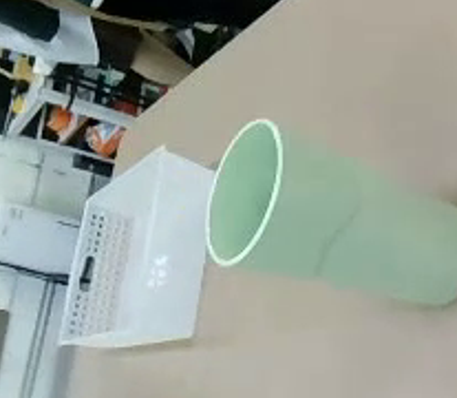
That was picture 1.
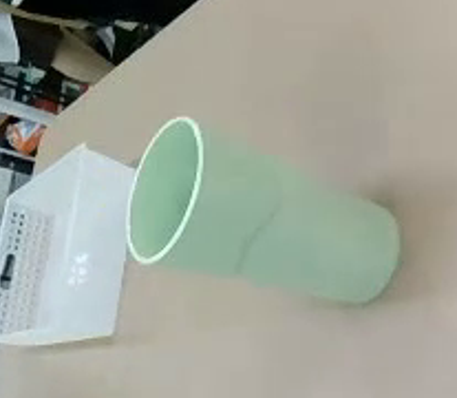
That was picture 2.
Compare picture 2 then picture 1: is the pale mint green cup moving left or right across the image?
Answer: right
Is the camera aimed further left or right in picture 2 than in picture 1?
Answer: right
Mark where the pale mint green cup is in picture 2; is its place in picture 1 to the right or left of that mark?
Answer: right
